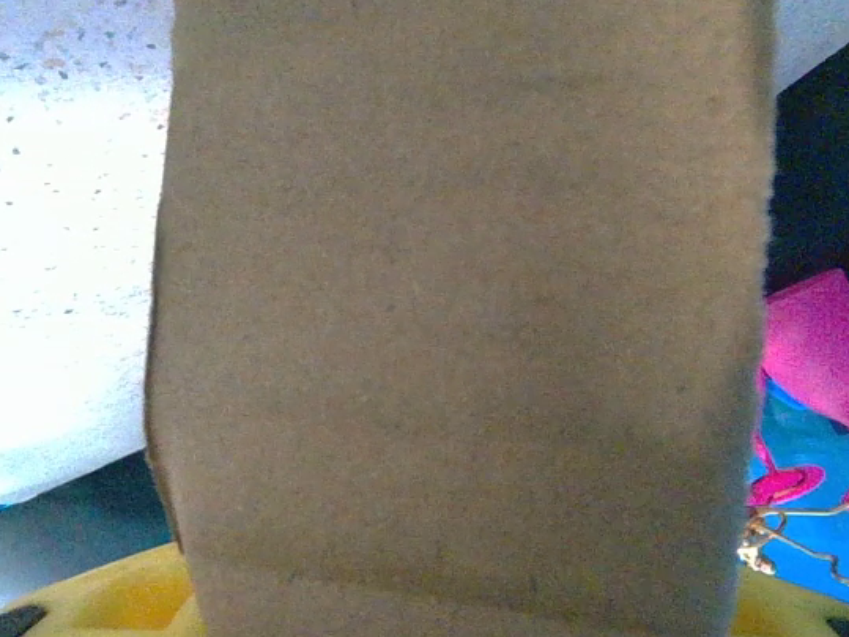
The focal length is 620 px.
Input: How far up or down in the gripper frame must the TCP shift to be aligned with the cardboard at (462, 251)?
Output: 2.1 inches up
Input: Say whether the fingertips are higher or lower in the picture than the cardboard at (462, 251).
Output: lower
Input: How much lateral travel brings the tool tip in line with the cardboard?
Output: 0.1 inches right
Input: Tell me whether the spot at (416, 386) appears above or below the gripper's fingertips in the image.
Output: above
